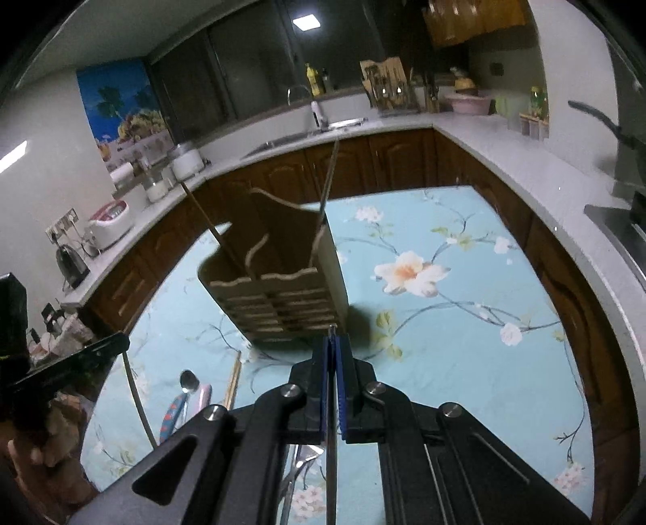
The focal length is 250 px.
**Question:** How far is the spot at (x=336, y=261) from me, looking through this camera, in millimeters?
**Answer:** Approximately 286 mm

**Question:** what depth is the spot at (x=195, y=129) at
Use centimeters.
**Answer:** Approximately 176.7 cm

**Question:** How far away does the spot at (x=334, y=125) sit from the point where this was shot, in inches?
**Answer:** Approximately 57.5 in

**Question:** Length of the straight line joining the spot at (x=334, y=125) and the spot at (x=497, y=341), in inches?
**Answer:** Approximately 65.1 in

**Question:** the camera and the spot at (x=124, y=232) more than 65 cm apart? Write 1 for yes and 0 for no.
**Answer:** 1

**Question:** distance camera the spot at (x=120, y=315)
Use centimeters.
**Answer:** Approximately 82.1 cm

